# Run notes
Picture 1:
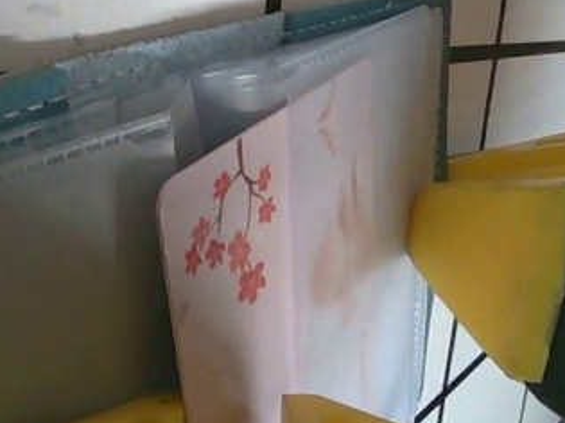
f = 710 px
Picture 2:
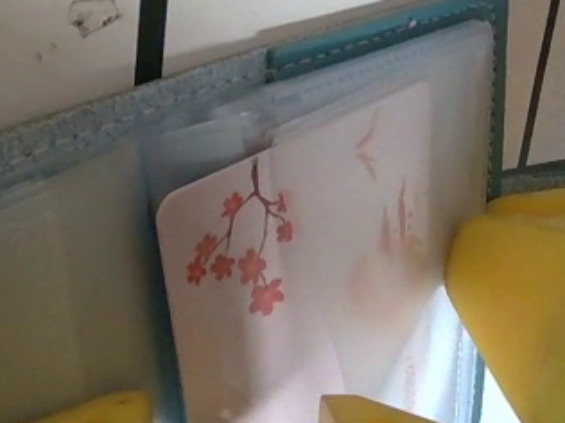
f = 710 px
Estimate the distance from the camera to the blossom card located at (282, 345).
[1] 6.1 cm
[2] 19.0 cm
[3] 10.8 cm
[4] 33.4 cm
[3] 10.8 cm
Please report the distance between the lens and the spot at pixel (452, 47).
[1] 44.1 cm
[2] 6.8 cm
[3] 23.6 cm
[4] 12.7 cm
[4] 12.7 cm
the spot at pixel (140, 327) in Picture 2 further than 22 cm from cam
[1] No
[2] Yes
[1] No
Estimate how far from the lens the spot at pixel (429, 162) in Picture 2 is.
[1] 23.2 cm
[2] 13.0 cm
[2] 13.0 cm
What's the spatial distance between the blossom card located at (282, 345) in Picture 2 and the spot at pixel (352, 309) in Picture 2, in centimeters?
1.8 cm
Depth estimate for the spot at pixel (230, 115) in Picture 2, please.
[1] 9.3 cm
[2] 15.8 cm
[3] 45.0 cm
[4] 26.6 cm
[1] 9.3 cm
